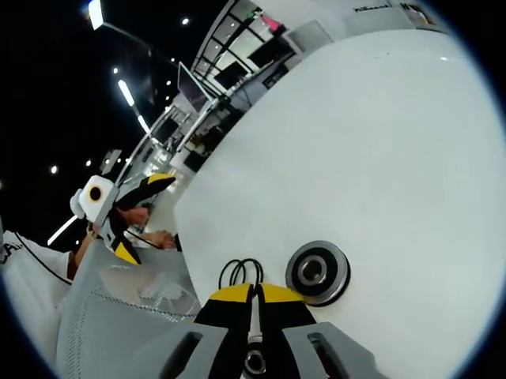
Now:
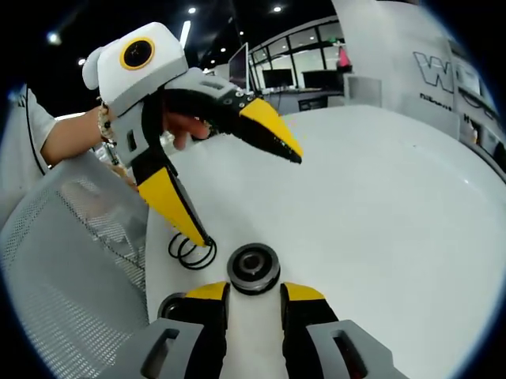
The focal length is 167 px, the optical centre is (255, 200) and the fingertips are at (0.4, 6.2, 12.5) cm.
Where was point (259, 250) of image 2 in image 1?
[314, 251]
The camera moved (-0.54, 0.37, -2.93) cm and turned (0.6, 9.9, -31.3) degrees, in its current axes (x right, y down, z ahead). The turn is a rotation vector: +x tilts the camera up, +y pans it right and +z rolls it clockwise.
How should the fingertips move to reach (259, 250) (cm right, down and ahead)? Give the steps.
Same point in image 1: (314, 251)
Lens distortion: too large to triangulate
Estimated depth ≈ 13.1 cm
Right of the camera ≈ 0.4 cm
Down from the camera ≈ 4.1 cm
From the fingertips = (right, down, depth) - fingertips = (0.4, 4.1, 13.1) - (0.4, 6.2, 12.5) = (0.0, -2.1, 0.6) cm
Would closing now pinch that exact spot? no
